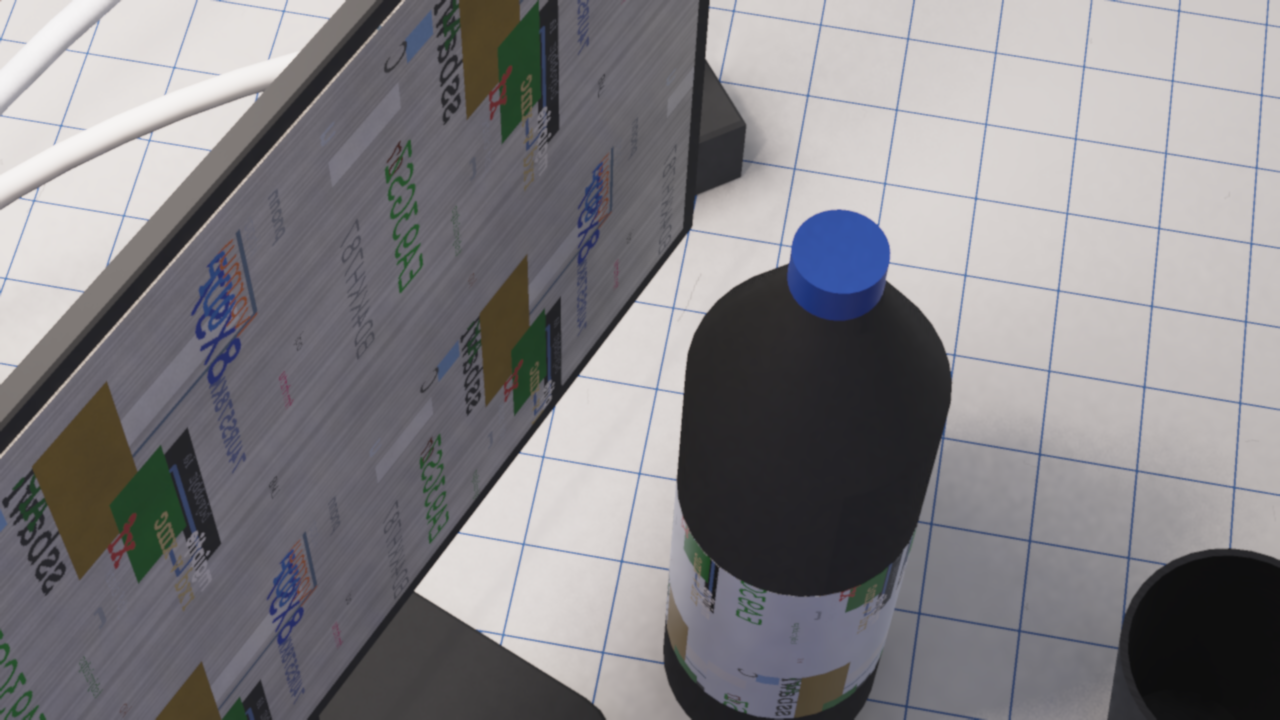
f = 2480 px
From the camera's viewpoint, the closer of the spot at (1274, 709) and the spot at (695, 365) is the spot at (695, 365).
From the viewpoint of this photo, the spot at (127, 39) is 46 inches away.
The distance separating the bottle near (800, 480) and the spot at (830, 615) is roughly 4 inches.
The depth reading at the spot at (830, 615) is 35 inches.
